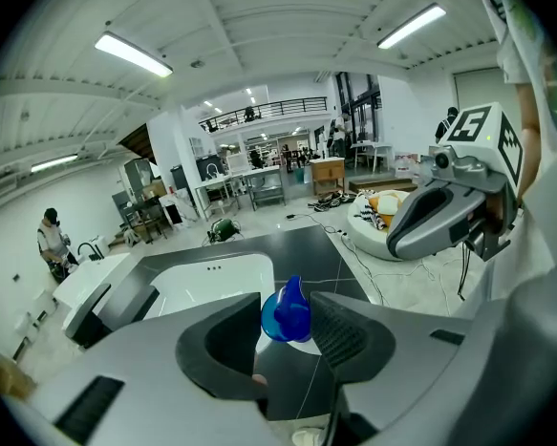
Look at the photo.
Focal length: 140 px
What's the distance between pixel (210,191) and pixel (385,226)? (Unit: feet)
As the crow flies, pixel (210,191) to pixel (385,226) is 10.8 ft.
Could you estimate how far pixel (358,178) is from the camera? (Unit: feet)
From where the picture was taken, pixel (358,178) is about 10.5 ft away.
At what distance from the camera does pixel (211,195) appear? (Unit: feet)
Pixel (211,195) lies at roughly 10.3 ft from the camera.
